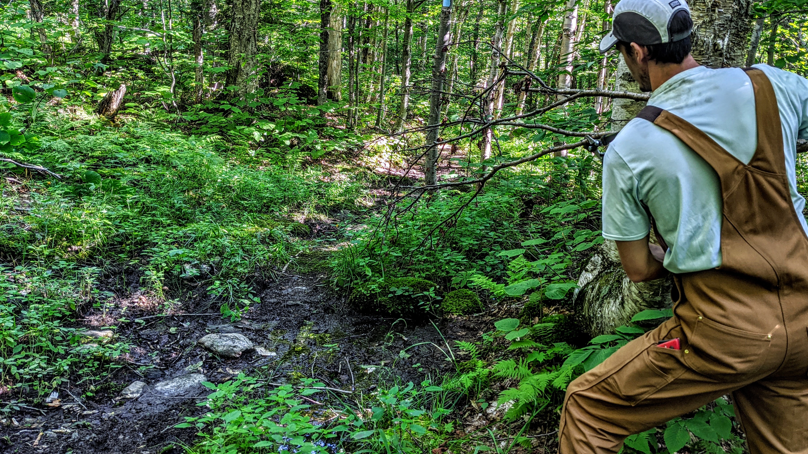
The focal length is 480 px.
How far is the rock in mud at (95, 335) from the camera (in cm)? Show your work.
Opposite edges: (80, 335), (114, 334)
True span ~ 30.5 cm
Apparent span = sqrt((114 - 80)**2 + (335 - 334)**2) = 34 px
Depth = focal length * true span / apparent span = 480 * 30.5 / 34 = 430.6 cm
